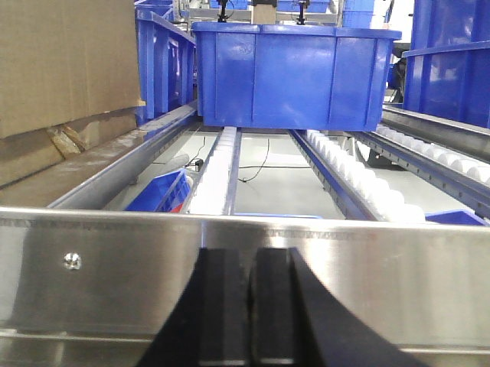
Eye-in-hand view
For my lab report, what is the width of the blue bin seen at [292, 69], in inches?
7.1 in
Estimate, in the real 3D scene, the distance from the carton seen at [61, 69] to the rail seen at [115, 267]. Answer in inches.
8.4 in
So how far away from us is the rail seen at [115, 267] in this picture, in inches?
8.1 in
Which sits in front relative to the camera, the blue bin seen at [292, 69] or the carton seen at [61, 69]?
the carton
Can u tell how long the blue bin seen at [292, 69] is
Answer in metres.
0.341 m
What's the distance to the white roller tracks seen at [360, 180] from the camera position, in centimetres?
38.9 cm
